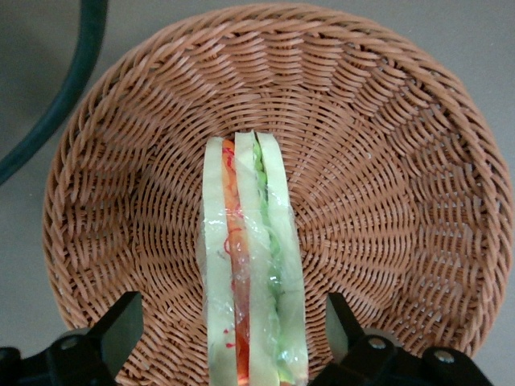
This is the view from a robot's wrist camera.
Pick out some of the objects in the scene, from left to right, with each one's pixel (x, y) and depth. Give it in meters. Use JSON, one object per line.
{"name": "wrapped sandwich", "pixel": [248, 248], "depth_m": 0.158}
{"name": "brown wicker basket", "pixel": [399, 186], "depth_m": 0.225}

